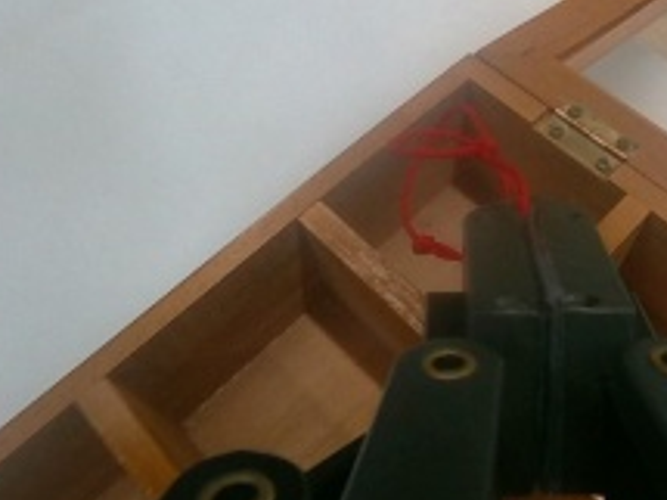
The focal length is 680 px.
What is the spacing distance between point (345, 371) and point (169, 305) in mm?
60

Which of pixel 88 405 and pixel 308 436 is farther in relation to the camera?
pixel 308 436

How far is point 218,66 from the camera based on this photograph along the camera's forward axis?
0.891 feet

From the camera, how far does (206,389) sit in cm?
20.2

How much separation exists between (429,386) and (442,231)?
152 millimetres

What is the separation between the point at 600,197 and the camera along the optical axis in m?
0.169

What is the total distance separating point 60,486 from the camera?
183 mm

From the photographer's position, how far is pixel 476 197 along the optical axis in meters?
0.219

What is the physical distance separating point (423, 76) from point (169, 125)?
9.6 cm

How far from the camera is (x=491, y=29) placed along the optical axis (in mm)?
261

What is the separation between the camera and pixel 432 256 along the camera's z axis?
0.215 meters

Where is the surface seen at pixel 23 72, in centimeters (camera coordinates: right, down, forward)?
(-11.8, -6.9, 28.4)

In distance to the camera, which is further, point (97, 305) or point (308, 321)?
point (97, 305)

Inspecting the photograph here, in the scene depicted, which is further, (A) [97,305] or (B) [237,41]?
(B) [237,41]

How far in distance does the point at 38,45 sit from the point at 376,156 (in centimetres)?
17.7

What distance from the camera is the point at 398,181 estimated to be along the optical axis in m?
0.198

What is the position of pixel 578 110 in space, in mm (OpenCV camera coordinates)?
(67, -38, 176)

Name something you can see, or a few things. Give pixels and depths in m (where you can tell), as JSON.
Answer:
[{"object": "brass hinge", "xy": [587, 138], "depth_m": 0.171}, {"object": "thin red string", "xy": [442, 147]}]
